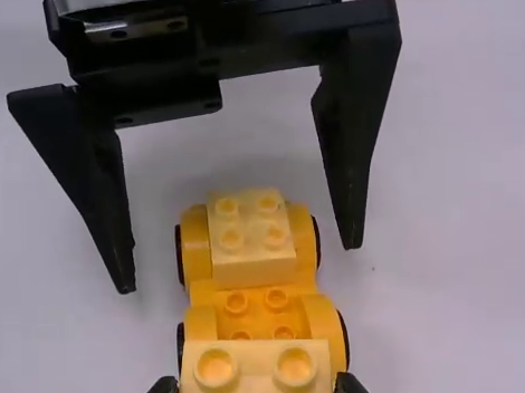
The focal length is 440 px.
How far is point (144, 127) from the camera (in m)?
0.265
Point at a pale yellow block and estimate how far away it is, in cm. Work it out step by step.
Pixel: (249, 226)
Opposite edges: (247, 191), (256, 286)
Size in the image = √((256 − 247)² + (286 − 191)²) = 95 px
Physical size ≈ 3.8 cm
Distance = focal length × physical size ÷ size in the image = 440 × 3.8 ÷ 95 = 17.6 cm
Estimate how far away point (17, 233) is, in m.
0.213
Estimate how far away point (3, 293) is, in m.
0.193
